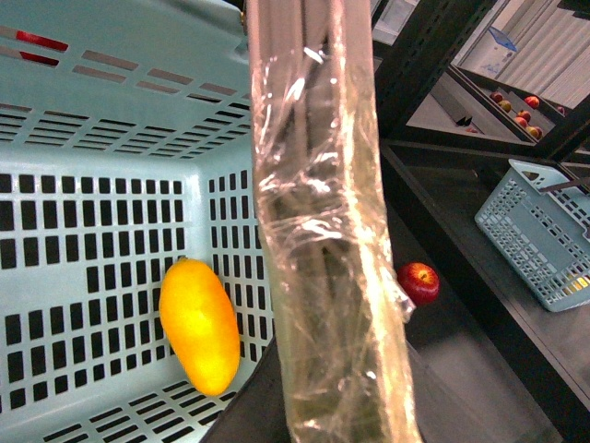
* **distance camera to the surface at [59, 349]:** 287 mm
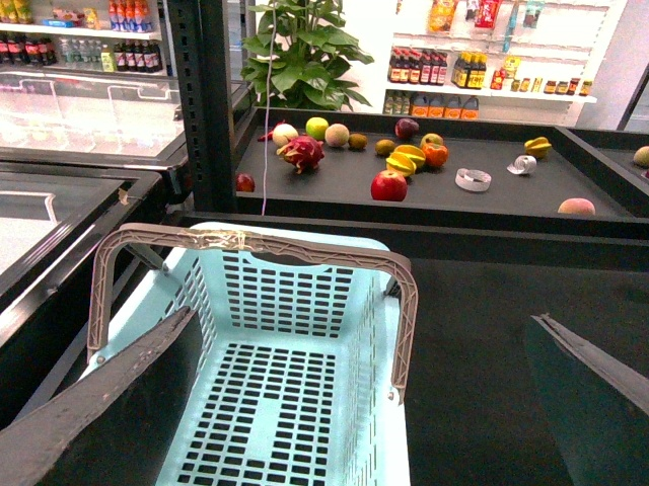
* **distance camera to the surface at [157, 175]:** 808 mm
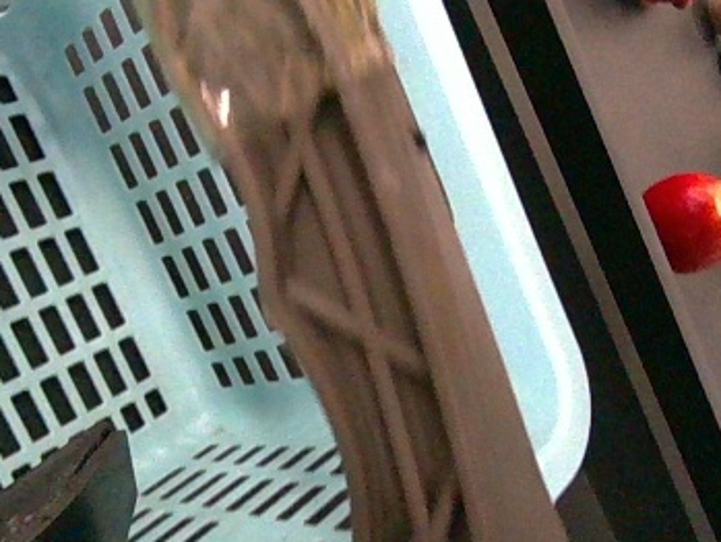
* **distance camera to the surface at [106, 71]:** 366 mm
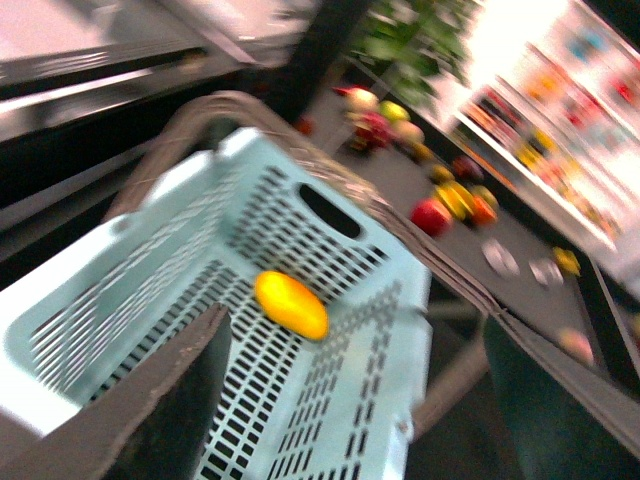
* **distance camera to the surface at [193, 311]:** 496 mm
